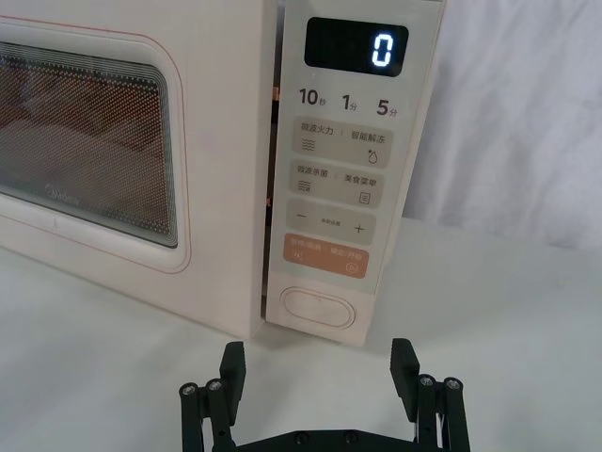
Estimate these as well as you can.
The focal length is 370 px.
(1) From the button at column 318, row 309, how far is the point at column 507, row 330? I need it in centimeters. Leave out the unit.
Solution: 19.1
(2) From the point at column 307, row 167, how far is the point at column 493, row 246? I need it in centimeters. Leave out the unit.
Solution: 35.7
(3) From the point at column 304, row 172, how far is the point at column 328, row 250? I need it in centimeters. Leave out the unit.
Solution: 5.6
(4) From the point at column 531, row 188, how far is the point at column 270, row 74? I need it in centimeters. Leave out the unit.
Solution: 48.9
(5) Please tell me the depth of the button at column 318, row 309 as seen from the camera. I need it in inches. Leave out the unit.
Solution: 10.8
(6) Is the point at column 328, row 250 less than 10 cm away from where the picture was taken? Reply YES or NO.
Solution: NO
